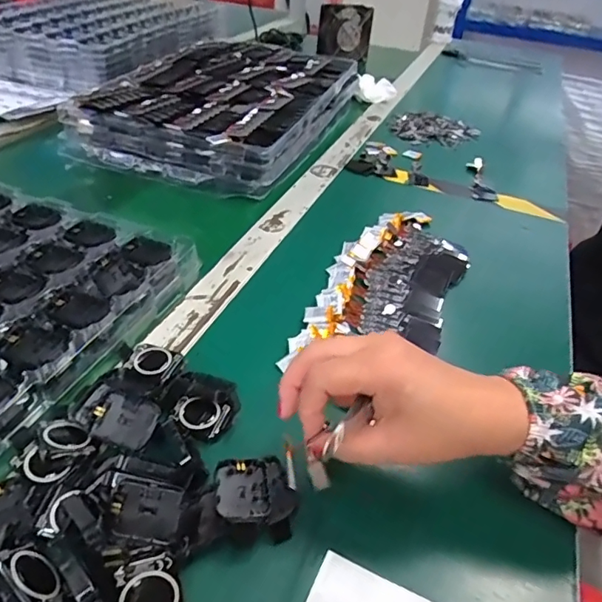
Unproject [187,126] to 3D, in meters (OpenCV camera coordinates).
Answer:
(-0.146, -0.223, 0.658)

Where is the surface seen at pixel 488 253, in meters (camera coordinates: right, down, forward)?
(0.269, -0.069, 0.737)

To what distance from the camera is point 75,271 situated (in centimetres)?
44.3

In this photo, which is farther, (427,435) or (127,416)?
(127,416)

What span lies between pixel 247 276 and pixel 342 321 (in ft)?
0.374

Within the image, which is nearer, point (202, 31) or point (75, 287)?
point (75, 287)

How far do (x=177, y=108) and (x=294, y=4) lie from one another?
124.6cm

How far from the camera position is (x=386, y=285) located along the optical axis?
0.496m

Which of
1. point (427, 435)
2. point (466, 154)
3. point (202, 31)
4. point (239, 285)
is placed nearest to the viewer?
point (427, 435)

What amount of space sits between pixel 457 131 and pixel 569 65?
1985 mm

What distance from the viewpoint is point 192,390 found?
1.224 feet

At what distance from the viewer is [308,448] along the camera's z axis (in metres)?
0.290

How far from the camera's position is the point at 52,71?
88.6 cm

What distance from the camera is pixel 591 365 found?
2.303 ft

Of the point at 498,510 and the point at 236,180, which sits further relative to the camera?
the point at 236,180

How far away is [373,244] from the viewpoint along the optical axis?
55.2 centimetres

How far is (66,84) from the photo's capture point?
88.8 cm

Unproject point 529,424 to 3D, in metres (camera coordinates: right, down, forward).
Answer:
(0.127, 0.069, 0.286)

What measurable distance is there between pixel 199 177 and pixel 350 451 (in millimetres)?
472

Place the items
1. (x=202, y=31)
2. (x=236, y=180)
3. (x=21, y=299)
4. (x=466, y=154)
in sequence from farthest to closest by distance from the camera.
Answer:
(x=202, y=31)
(x=466, y=154)
(x=236, y=180)
(x=21, y=299)

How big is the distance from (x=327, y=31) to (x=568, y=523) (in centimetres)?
118.6

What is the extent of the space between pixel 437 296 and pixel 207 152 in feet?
1.134

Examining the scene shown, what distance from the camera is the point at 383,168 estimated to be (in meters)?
0.734
